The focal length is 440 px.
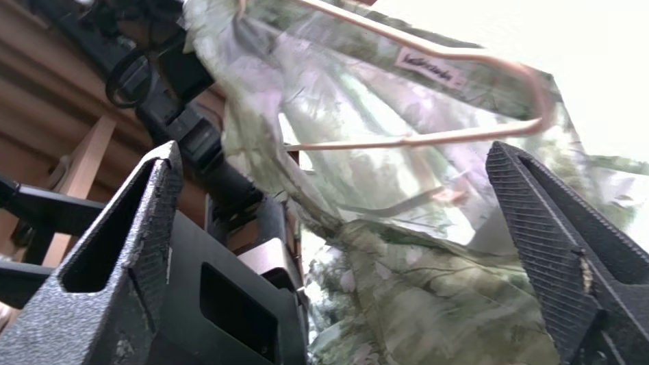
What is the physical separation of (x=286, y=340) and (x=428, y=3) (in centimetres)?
51.1

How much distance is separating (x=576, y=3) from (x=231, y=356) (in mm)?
497

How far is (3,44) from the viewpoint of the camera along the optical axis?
127.0 cm

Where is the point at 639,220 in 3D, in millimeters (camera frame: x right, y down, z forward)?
(226, 27, 325)

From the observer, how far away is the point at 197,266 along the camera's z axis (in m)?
0.42

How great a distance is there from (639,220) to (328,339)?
1.023ft

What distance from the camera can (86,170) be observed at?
1.23m

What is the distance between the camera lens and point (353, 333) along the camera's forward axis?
0.46 metres

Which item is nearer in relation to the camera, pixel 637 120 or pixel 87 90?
pixel 637 120

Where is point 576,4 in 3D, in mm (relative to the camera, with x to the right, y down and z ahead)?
(262, -186, 464)

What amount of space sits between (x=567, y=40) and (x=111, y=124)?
1364 millimetres

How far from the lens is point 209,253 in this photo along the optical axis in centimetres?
44.6

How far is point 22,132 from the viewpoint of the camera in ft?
4.59

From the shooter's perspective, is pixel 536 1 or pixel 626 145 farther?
pixel 536 1

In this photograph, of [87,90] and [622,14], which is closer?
[622,14]

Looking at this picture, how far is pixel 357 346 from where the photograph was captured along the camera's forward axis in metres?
0.45

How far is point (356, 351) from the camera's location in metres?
0.45
